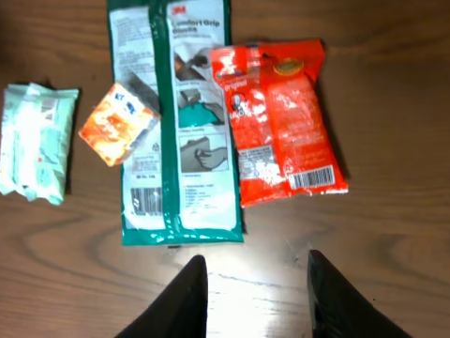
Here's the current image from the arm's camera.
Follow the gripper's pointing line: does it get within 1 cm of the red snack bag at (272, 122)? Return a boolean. False
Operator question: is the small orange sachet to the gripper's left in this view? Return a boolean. True
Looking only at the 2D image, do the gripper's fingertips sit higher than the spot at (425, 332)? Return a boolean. True
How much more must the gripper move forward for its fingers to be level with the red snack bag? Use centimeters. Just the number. 21.3
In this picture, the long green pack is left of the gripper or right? left
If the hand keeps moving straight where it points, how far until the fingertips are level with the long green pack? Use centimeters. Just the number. 23.8
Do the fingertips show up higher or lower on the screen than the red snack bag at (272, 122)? Lower
